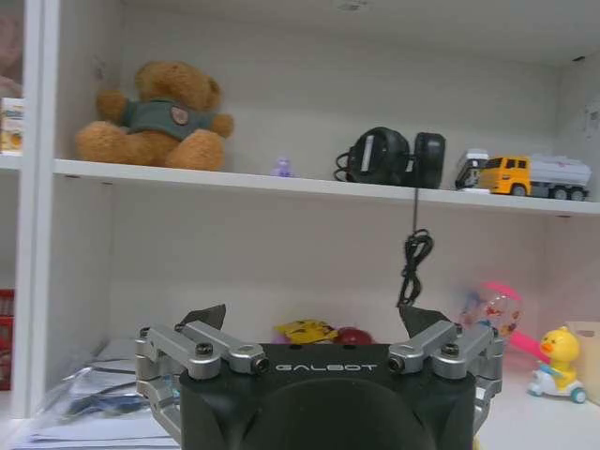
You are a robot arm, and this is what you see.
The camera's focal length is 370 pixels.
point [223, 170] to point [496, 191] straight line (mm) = 529
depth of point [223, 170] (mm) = 740
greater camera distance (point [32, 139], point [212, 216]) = point [212, 216]
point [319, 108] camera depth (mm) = 761
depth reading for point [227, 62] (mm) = 728
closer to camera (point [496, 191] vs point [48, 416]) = point [48, 416]
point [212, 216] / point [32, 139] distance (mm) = 331
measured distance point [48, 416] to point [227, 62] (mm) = 654
